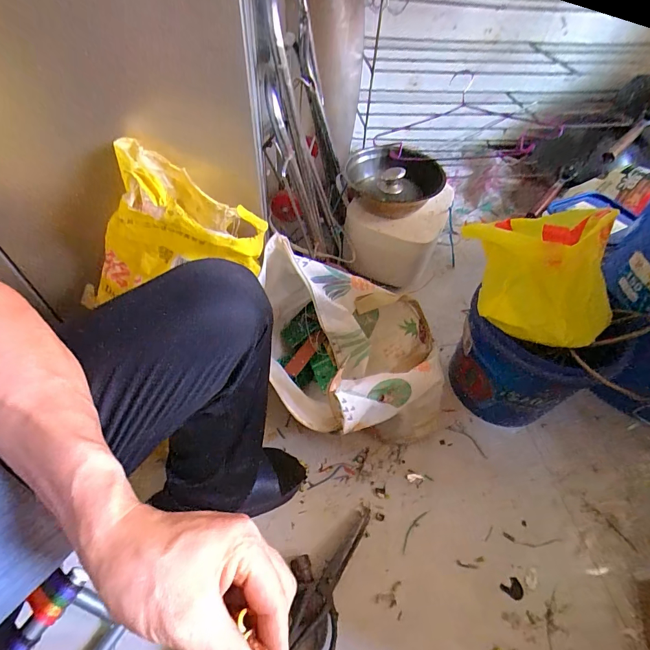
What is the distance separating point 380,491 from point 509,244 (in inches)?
19.39

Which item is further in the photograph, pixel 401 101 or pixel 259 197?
pixel 401 101

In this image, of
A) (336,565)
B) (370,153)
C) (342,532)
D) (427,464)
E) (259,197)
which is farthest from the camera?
(370,153)

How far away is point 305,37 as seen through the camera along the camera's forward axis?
32.51 inches

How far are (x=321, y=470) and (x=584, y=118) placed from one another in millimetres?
1278

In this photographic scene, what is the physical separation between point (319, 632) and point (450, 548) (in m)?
0.256

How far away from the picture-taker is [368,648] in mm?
558

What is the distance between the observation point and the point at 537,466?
0.728m

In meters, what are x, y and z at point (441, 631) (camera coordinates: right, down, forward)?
(0.182, 0.481, 0.577)

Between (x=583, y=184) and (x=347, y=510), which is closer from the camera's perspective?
(x=347, y=510)

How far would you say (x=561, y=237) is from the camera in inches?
19.75

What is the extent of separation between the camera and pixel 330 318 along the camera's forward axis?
0.649 m

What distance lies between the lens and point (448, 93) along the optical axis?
985 millimetres

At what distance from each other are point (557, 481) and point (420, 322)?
1.317 feet

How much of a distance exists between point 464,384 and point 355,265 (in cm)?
39.1

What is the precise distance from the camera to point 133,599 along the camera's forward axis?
0.200 meters

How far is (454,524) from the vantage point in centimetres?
66.4

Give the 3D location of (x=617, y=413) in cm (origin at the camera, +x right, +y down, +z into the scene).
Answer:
(62.8, 19.0, 78.9)

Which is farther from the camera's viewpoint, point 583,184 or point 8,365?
point 583,184

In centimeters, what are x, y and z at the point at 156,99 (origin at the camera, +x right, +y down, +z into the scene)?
(-29.1, -39.1, 63.7)

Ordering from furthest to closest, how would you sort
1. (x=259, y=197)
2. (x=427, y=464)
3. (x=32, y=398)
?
(x=259, y=197)
(x=427, y=464)
(x=32, y=398)

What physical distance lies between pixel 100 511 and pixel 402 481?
1.944 feet

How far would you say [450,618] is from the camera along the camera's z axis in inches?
23.07
